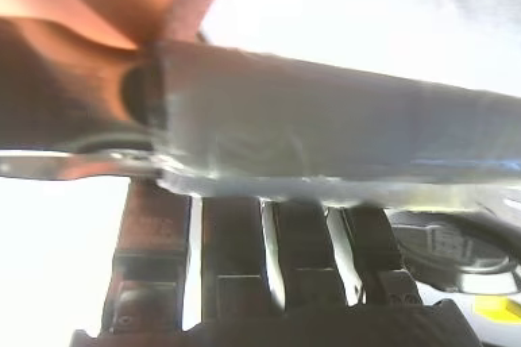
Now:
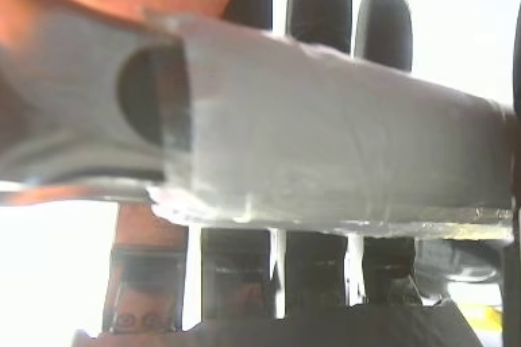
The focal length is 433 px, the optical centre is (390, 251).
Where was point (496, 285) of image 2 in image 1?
[507, 275]
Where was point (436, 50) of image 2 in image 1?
[432, 42]
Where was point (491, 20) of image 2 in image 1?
[480, 10]
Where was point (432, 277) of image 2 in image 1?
[446, 270]
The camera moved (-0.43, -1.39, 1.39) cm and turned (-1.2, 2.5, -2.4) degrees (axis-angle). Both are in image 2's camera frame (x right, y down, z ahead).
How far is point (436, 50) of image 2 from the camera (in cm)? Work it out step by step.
Same point in image 1: (432, 42)
Lens distortion: small
Without the rotation = (432, 42) rotated by (1.2, -2.5, 2.4) degrees = (422, 33)
Disparity in y = 33 - 50 = -17 px
Pixels from centre = 33 - 251 = -218 px
Depth = (focal length * move down - pixels from centre * move ahead) / disparity = (433 * (-1.39) - (-218) * 1.39) / (-17) = (-601.87 - (-303.02)) / (-17) = -298.85 / (-17) = 17.6 cm
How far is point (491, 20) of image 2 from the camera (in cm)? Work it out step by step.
Same point in image 1: (480, 10)
Lens distortion: too large to triangulate
Estimated depth ≈ 15.1 cm
